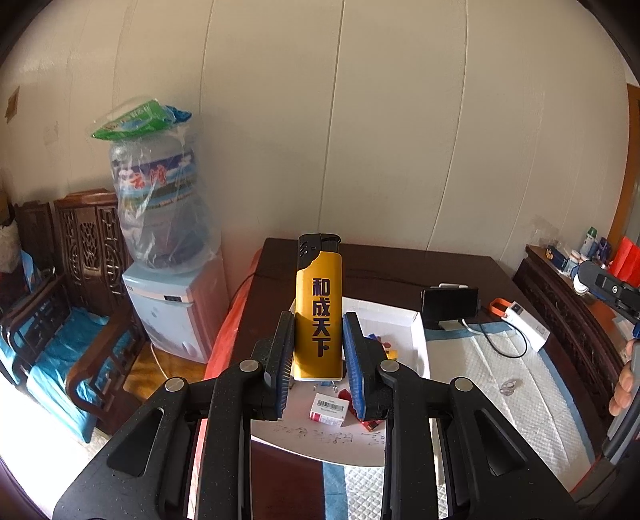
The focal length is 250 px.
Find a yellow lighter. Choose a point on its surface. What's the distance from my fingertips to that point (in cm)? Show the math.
Where the fingertips would meet: pixel (316, 326), depth ≈ 13.1 cm
Yellow lighter: pixel (318, 316), depth ≈ 11.4 cm
Forward = object depth - fingertip depth = 11.4 - 13.1 = -1.7 cm
Right of the fingertips ≈ 0.1 cm
Down from the fingertips ≈ -0.9 cm
Straight-line distance = √(forward² + right² + down²) = √((-1.7)² + 0.1² + (-0.9)²) = 1.9 cm
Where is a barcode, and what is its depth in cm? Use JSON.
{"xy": [330, 405], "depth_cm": 29.5}
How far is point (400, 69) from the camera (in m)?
0.498
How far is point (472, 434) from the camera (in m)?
0.044
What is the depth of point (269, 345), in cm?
9.4
